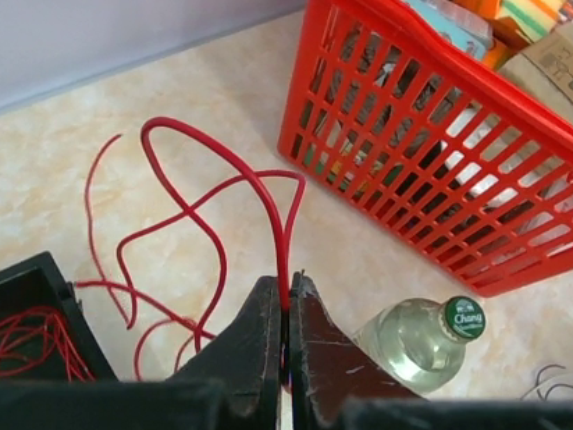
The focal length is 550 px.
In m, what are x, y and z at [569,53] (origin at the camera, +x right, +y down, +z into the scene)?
(0.261, -0.149, 0.500)

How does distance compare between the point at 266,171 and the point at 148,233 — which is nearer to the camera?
the point at 148,233

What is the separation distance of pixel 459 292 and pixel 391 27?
0.965ft

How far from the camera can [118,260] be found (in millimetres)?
458

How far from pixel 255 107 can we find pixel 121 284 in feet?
0.773

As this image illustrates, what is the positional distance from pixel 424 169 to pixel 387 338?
15.0cm

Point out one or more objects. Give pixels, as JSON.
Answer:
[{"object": "red cable", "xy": [280, 241]}]

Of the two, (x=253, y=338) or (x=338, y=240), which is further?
(x=338, y=240)

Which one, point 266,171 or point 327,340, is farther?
point 266,171

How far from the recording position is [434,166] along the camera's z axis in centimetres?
41.9

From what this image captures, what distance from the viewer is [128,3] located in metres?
0.511

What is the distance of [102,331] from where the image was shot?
16.84 inches

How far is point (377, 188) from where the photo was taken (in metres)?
0.487

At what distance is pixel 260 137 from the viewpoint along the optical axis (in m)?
0.558

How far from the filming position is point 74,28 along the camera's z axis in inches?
19.39

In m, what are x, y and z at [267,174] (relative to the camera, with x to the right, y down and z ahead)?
(-0.018, -0.039, 0.531)

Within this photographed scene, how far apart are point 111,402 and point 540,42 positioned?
1.780 feet

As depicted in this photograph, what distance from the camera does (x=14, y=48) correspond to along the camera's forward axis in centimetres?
46.8
